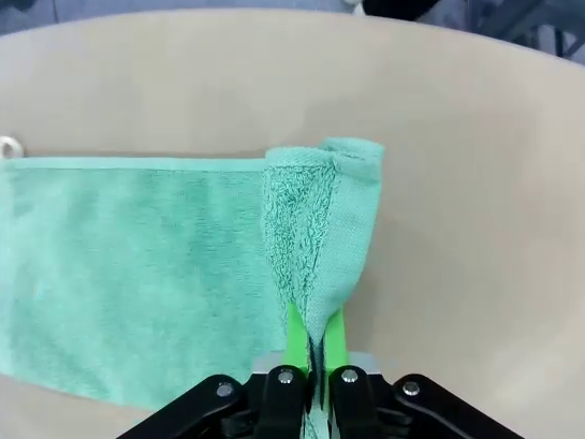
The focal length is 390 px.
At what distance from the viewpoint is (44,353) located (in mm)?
256

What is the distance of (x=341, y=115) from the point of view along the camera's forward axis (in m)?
0.241

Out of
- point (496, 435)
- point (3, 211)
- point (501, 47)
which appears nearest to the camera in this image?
point (496, 435)

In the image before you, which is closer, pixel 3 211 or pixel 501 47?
pixel 501 47

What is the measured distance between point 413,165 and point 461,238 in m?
0.058

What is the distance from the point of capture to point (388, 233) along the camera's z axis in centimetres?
24.3

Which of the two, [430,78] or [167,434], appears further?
[430,78]

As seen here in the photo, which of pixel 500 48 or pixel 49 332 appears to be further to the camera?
pixel 49 332

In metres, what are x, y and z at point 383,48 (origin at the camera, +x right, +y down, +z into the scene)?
(0.060, -0.115, 0.238)

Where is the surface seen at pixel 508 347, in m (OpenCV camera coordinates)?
(0.156, 0.093, 0.242)

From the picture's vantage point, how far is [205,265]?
9.71 inches

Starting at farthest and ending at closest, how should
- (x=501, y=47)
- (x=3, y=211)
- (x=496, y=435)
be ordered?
(x=3, y=211)
(x=501, y=47)
(x=496, y=435)

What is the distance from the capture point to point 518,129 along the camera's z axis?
0.236 meters

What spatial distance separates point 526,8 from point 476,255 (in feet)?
2.923

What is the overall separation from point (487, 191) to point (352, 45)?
134 mm

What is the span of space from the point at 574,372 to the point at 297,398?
0.282 metres

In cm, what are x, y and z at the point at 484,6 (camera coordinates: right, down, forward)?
(63.0, -70.8, 104.0)

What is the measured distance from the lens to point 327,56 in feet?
0.789

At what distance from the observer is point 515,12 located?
78.6 cm

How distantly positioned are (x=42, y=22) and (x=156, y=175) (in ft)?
4.865

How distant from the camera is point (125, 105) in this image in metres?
0.248

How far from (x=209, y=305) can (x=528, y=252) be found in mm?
224

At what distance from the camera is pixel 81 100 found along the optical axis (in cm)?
24.9
